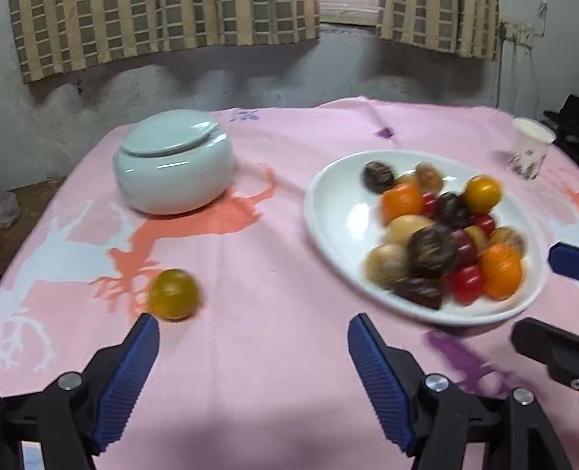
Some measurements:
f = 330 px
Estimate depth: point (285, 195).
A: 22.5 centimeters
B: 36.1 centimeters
B
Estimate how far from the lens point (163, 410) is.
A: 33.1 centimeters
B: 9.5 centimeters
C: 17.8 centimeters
C
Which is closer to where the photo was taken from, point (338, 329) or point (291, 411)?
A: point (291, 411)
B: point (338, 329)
A
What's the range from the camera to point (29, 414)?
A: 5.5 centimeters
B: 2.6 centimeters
A
